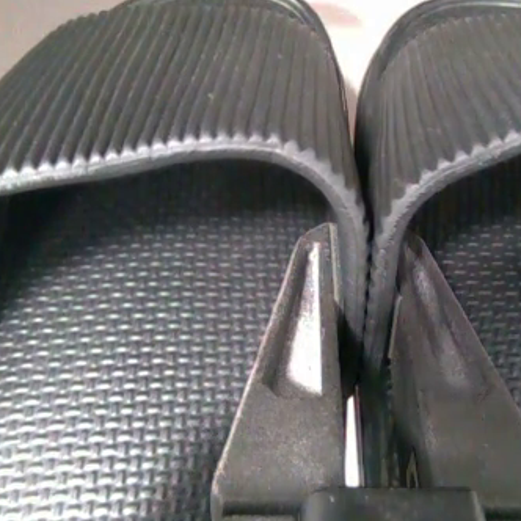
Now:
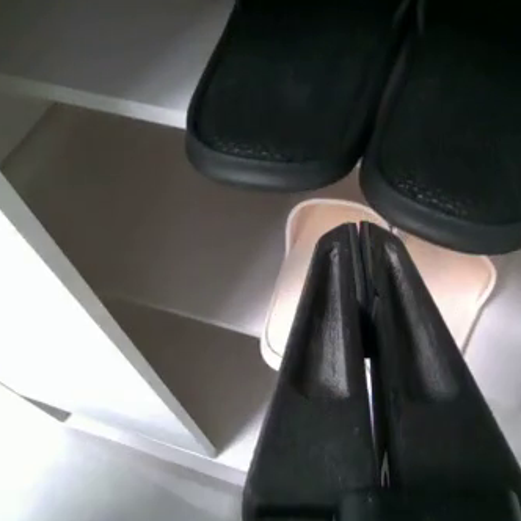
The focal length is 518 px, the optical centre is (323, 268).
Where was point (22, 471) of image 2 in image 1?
out of view
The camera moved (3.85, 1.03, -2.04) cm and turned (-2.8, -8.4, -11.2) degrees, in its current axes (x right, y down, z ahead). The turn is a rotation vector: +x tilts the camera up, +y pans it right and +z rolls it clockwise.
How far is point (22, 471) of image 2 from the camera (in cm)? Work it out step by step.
Match in image 1: out of view, so can't triangulate
Depth ≈ 81.4 cm
